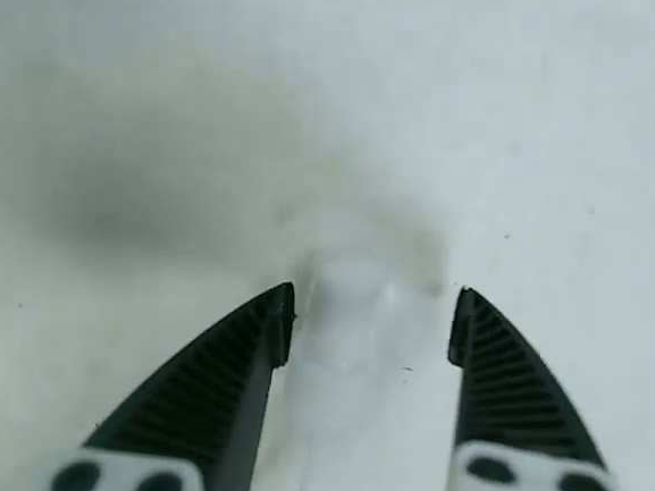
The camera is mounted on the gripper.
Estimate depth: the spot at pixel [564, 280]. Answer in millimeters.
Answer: 148
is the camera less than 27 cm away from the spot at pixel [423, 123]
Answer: Yep
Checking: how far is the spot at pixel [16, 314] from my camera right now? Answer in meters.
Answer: 0.161
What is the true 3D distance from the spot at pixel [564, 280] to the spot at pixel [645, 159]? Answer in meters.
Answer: 0.039
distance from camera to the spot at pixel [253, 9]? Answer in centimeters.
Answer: 12.5
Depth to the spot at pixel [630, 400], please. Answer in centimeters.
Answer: 16.5
